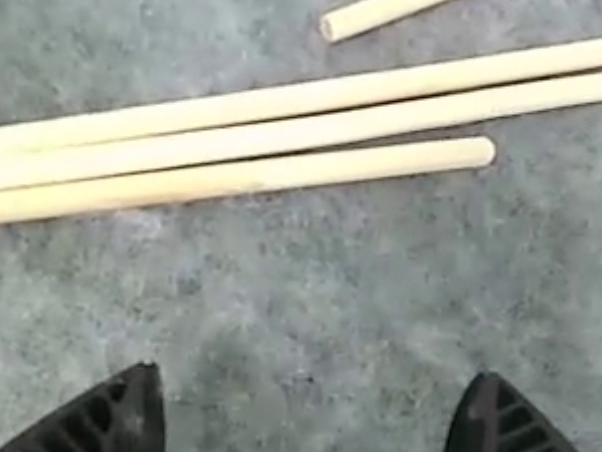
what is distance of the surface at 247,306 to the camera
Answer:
155 mm.
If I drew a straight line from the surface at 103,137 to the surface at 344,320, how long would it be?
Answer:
53 mm.
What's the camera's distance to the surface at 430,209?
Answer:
169 mm.
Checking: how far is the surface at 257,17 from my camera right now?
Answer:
166 mm.
